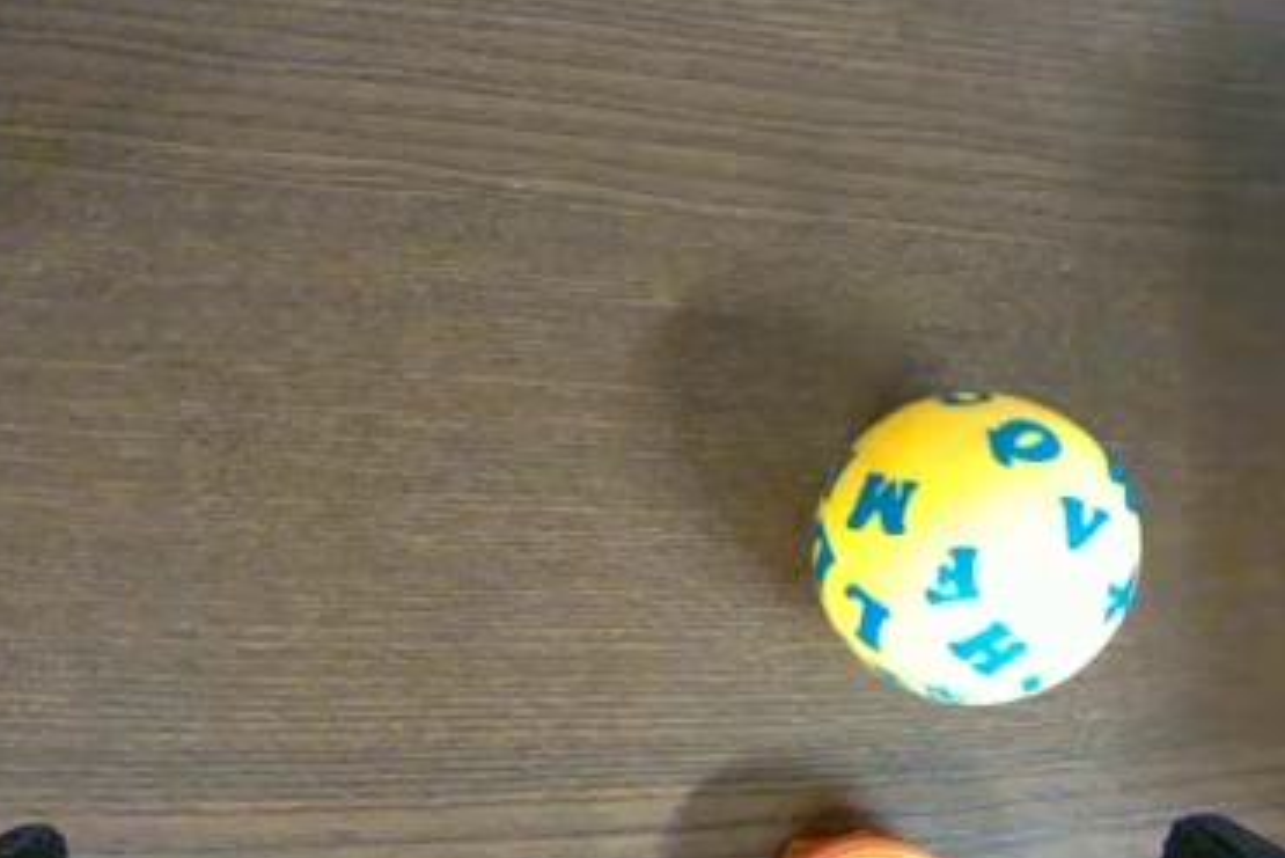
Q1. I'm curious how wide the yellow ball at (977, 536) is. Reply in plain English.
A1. It measures about 6 cm.

